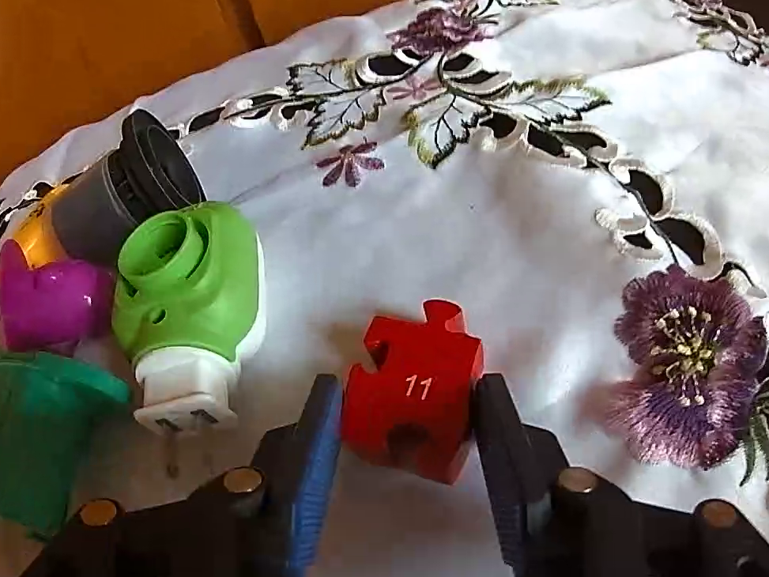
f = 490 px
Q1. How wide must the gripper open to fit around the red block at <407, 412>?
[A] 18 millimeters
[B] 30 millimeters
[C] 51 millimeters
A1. B

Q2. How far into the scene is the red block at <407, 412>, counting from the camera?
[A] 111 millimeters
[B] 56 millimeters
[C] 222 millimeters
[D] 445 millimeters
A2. A

